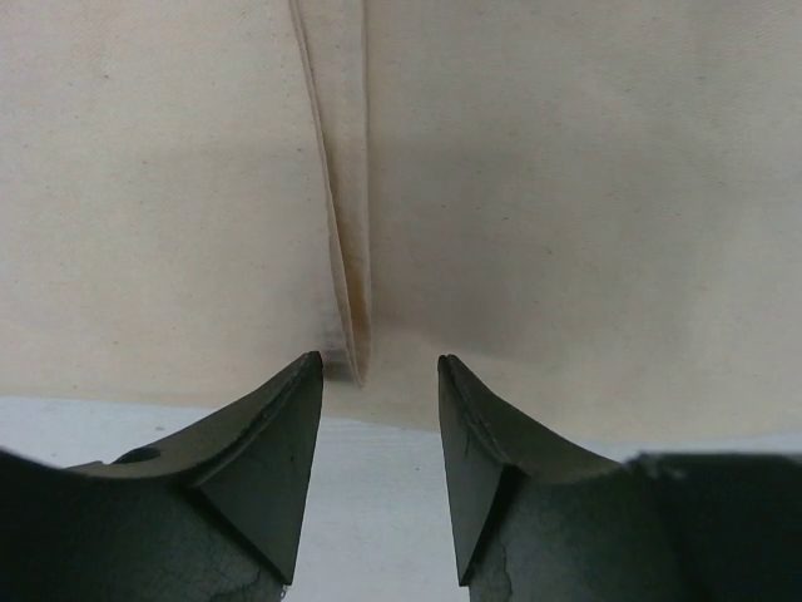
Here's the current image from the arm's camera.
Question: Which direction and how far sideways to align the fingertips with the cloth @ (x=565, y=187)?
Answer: 1.9 inches right

